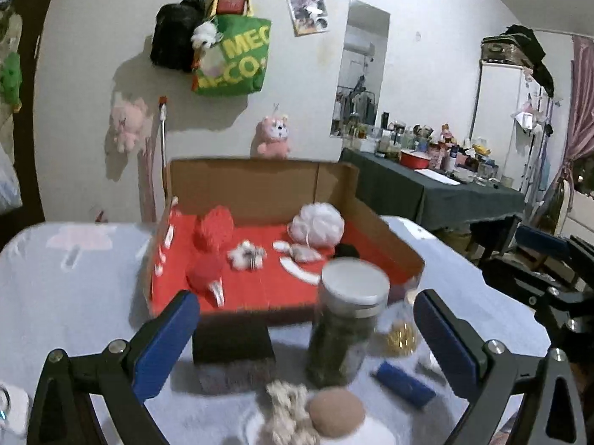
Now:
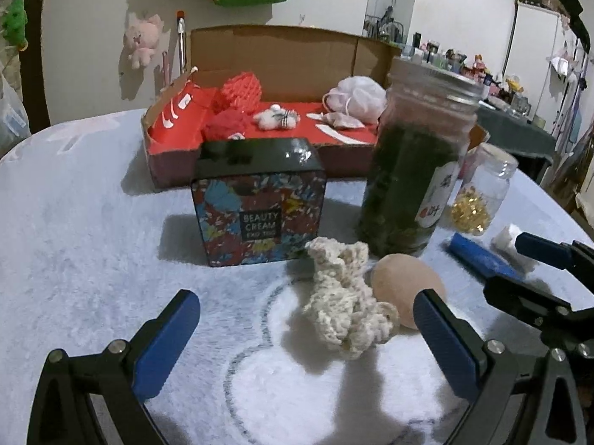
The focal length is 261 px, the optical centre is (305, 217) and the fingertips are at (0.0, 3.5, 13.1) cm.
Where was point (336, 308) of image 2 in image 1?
[283, 430]
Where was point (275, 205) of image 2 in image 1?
[246, 374]
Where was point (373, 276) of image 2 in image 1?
[311, 405]
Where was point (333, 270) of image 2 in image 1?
[283, 406]
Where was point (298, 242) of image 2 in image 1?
[262, 385]
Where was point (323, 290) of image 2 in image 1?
[277, 418]
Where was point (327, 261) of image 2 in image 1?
[278, 402]
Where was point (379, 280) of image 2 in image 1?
[315, 409]
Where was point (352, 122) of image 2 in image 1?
[310, 255]
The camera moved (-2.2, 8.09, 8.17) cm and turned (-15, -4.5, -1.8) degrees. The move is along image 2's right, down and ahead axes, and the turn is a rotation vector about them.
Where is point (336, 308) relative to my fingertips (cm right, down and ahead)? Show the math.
Match in image 1: (283, 430)
Lens distortion: too large to triangulate
Depth by eye ~ 11.2 cm
Right of the camera ~ 1.4 cm
Down from the camera ~ 4.1 cm
Offset = (right, down, depth) - fingertips = (1.4, 4.1, 11.2) - (0.0, 3.5, 13.1) = (1.4, 0.6, -1.9) cm
Is that point where the fingertips would close? yes
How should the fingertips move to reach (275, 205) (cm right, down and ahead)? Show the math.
Match in image 1: (246, 374)
Lens distortion: too large to triangulate
Depth by eye ~ 13.2 cm
Right of the camera = (x - centre x) * depth / focal length = (275 - 305) * 13.2 / 261 = -1.5 cm
Down from the camera = (y - centre y) * depth / focal length = (205 - 217) * 13.2 / 261 = -0.6 cm
Offset = (right, down, depth) - fingertips = (-1.5, -0.6, 13.2) - (0.0, 3.5, 13.1) = (-1.5, -4.1, 0.1) cm
Is that point where the fingertips would close? no
